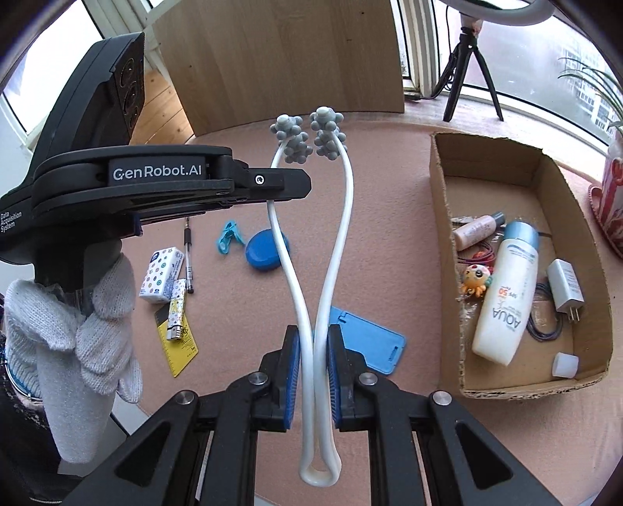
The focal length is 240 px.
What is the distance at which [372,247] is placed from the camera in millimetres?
235

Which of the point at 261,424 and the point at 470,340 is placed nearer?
the point at 261,424

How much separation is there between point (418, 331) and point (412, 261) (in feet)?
0.224

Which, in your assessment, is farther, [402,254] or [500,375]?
[402,254]

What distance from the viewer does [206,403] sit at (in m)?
0.065

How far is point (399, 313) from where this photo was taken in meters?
0.198

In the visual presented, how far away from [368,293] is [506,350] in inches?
5.20

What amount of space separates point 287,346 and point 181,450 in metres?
0.062

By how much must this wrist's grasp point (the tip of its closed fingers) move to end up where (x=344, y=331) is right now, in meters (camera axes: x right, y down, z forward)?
(0.026, 0.017, 0.071)

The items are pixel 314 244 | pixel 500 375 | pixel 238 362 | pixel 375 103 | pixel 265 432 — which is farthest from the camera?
pixel 375 103

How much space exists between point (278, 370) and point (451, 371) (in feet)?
0.383

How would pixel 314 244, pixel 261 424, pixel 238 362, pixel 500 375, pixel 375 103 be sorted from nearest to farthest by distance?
pixel 261 424 → pixel 500 375 → pixel 238 362 → pixel 314 244 → pixel 375 103

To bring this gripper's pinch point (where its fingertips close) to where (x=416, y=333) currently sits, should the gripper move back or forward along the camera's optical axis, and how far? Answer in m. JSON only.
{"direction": "forward", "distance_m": 0.056}

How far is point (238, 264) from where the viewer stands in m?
0.272

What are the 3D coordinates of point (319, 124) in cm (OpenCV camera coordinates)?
(0.4, -9.8, 14.0)

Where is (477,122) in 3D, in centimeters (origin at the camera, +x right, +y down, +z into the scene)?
(30.1, -26.9, 29.6)

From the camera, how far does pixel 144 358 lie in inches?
9.73

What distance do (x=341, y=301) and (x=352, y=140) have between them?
0.257m

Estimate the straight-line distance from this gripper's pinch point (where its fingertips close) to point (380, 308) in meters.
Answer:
0.096

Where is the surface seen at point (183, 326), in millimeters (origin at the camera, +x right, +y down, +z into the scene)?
(-154, 67, 251)

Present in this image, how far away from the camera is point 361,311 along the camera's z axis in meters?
0.208

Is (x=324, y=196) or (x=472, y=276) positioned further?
(x=324, y=196)

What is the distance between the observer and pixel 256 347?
218 millimetres

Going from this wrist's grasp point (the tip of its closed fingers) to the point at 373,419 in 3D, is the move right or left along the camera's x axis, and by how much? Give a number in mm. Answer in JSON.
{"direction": "right", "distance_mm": 17}

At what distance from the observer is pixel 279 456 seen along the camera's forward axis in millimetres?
162

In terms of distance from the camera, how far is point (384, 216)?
0.248 m

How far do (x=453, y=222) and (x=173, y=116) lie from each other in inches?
28.84
